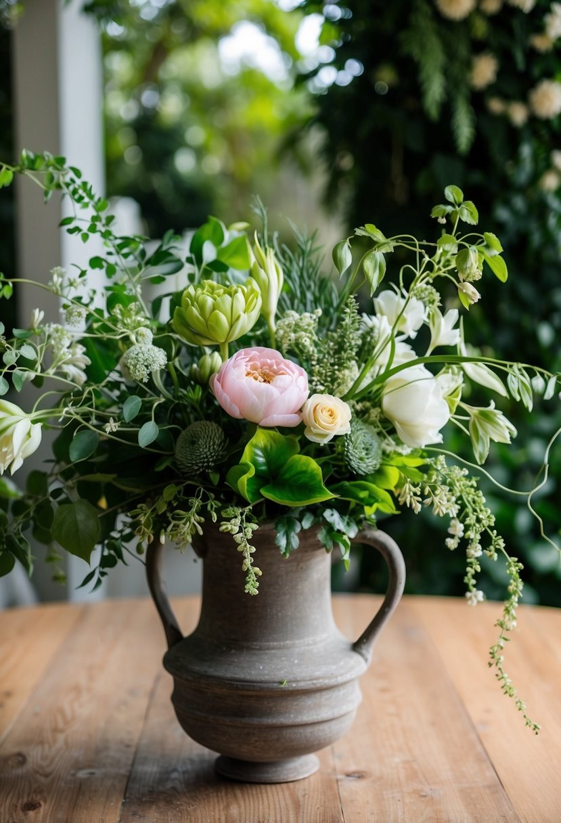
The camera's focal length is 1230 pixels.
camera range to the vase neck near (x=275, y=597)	44 in
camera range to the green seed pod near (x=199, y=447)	42 in
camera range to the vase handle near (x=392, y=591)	45 in
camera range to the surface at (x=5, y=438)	41 in
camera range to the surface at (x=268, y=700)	43 in
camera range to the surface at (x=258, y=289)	43 in
